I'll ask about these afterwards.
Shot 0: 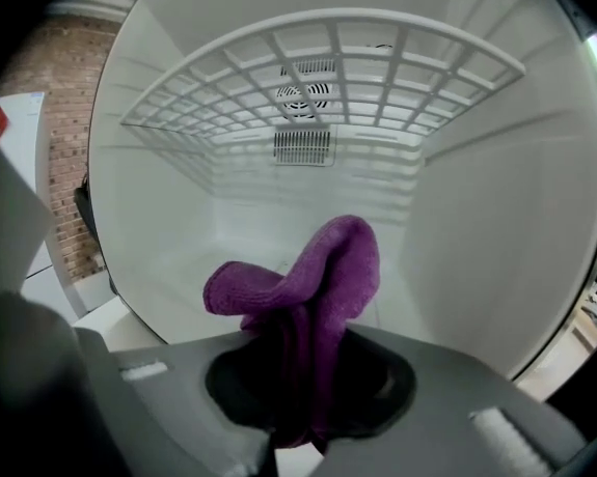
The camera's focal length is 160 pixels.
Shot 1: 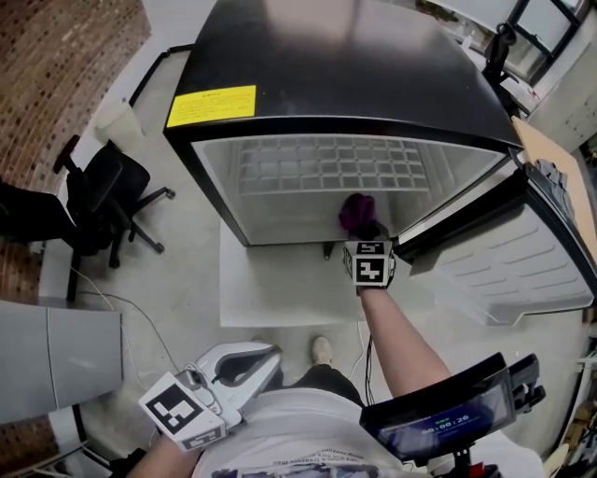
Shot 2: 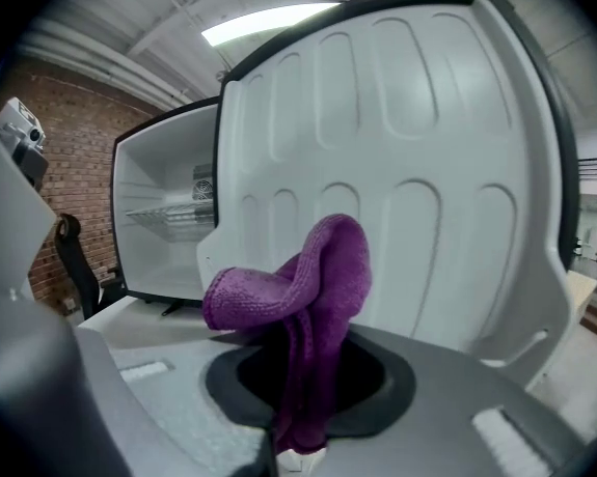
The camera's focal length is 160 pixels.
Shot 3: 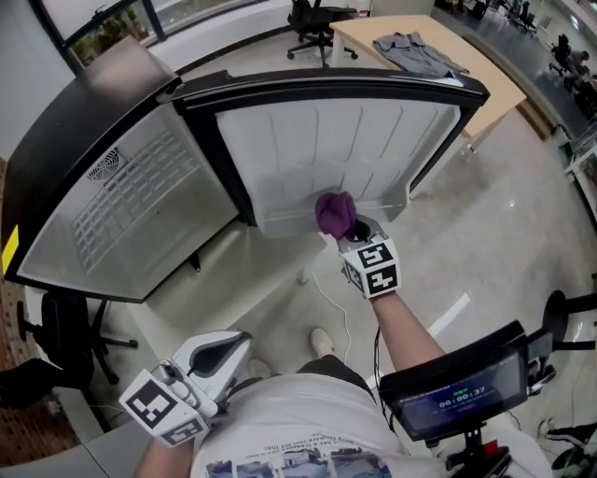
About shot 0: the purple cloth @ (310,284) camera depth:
3.1 in.
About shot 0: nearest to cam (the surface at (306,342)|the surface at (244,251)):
The surface at (306,342).
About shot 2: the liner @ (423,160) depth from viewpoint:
3.1 in.
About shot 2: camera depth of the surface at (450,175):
2.7 in.
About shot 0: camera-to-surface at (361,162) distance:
7.9 in.
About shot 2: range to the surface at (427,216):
3.2 in.
